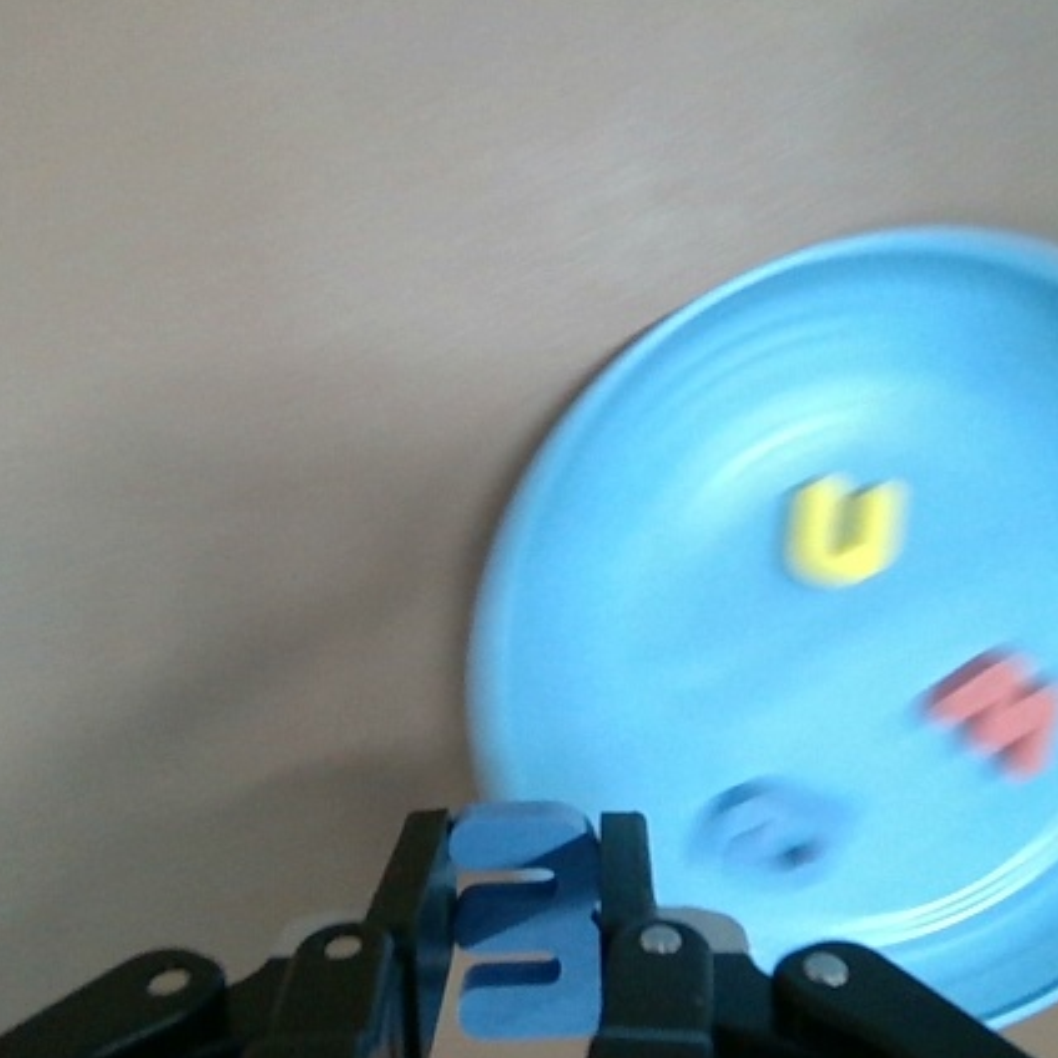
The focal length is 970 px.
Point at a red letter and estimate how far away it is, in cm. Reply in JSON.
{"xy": [999, 709], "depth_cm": 24.5}
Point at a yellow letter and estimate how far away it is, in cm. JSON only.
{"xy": [842, 530], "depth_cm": 23.4}
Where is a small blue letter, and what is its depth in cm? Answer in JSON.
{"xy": [525, 944], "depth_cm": 14.7}
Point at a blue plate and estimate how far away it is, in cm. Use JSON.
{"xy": [1034, 405], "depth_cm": 23.6}
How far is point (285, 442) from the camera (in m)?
0.224
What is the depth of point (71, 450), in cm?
21.8
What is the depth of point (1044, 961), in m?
0.245
